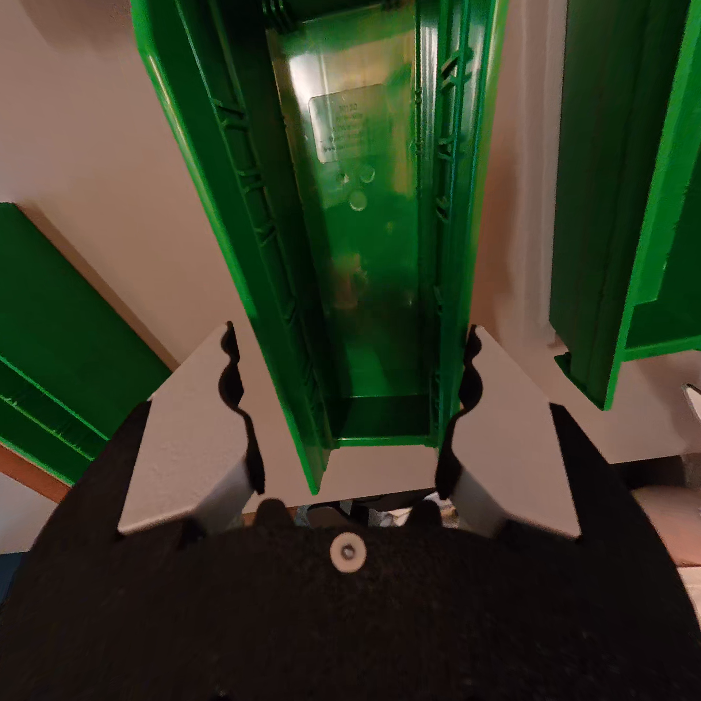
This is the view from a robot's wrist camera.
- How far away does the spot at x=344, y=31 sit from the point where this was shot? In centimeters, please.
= 13.4
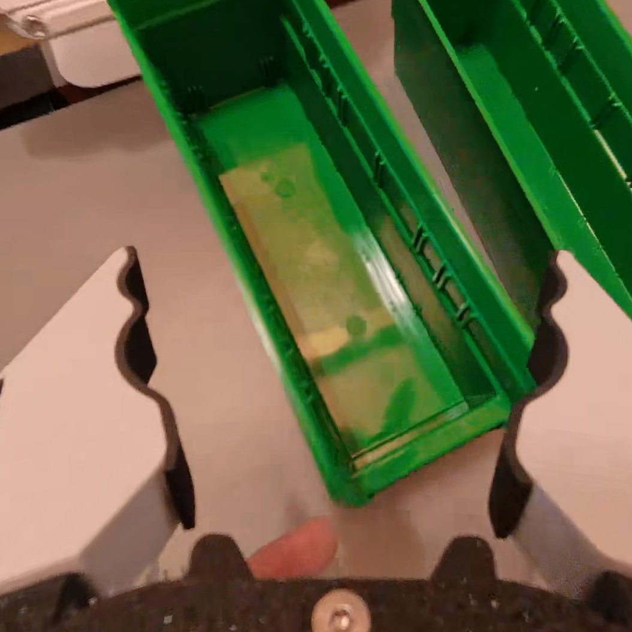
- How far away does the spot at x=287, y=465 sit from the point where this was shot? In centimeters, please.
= 31.7
